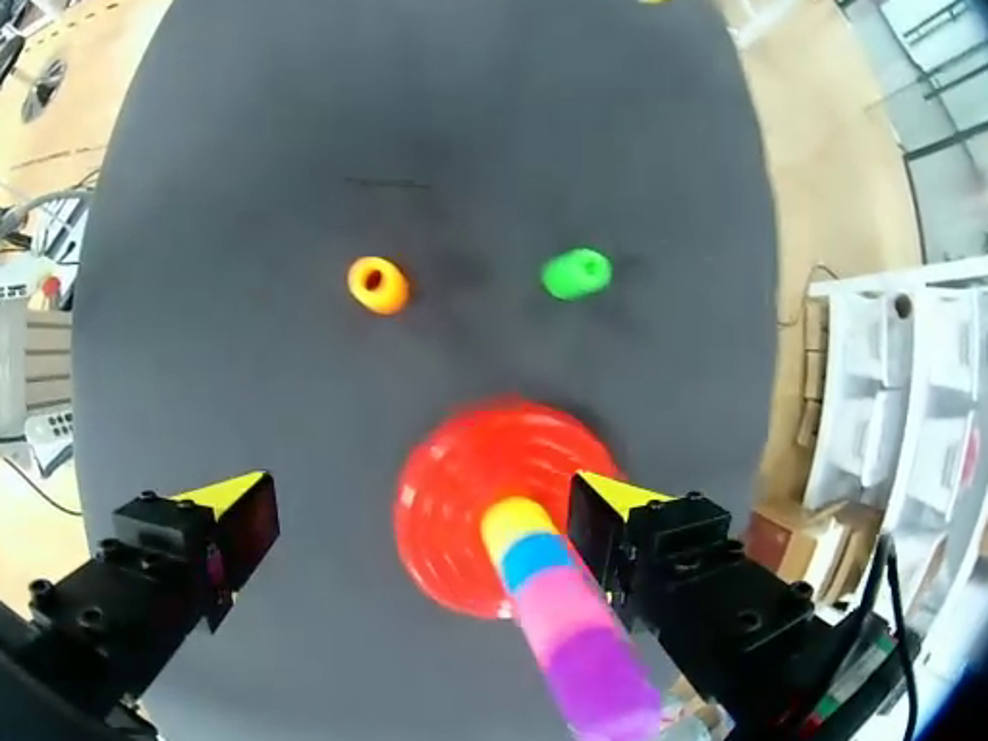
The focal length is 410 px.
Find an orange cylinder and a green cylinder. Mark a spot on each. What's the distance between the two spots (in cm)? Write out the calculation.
Orange cylinder: pixel (375, 280), depth ≈ 24.2 cm
Green cylinder: pixel (577, 273), depth ≈ 24.0 cm
Offset across the image ≈ 12.4 cm
Depth offset = 24.2 - 24.0 = 0.2 cm
Total distance = √(offset across the image² + depth offset²) = √(12.4² + 0.2²) = 12.4 cm
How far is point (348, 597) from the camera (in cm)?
28.6
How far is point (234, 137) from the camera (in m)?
0.29
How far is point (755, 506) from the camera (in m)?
0.29
